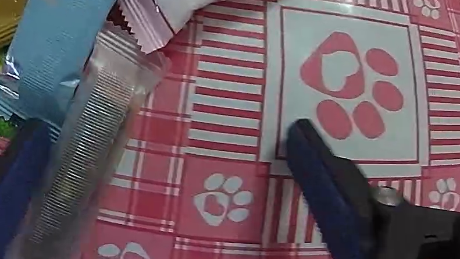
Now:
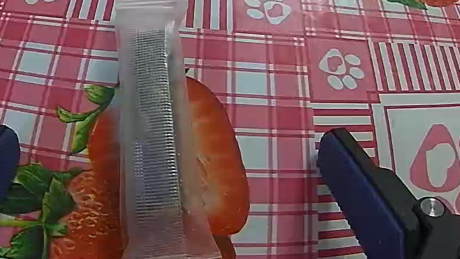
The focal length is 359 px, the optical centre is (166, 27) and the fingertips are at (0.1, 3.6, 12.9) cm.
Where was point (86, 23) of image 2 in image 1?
[287, 248]
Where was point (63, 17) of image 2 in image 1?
[259, 243]
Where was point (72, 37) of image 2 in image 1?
out of view
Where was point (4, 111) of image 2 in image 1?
out of view
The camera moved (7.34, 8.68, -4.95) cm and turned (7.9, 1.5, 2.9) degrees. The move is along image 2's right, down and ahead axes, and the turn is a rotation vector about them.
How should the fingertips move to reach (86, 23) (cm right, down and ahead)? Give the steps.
Same point in image 1: (287, 248)
Lens distortion: too large to triangulate
Depth by eye ~ 13.8 cm
Right of the camera = (x - centre x) * depth / focal length = (86 - 166) * 13.8 / 359 = -3.1 cm
Down from the camera = (y - centre y) * depth / focal length = (23 - 27) * 13.8 / 359 = -0.2 cm
From the fingertips = (right, down, depth) - fingertips = (-3.1, -0.2, 13.8) - (0.1, 3.6, 12.9) = (-3.2, -3.8, 0.9) cm
Between the fingers? no
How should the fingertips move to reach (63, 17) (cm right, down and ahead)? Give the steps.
Same point in image 1: (259, 243)
Lens distortion: too large to triangulate
Depth by eye ~ 14.0 cm
Right of the camera = (x - centre x) * depth / focal length = (63 - 166) * 14.0 / 359 = -4.0 cm
Down from the camera = (y - centre y) * depth / focal length = (17 - 27) * 14.0 / 359 = -0.4 cm
From the fingertips = (right, down, depth) - fingertips = (-4.0, -0.4, 14.0) - (0.1, 3.6, 12.9) = (-4.1, -4.0, 1.1) cm
Between the fingers? no
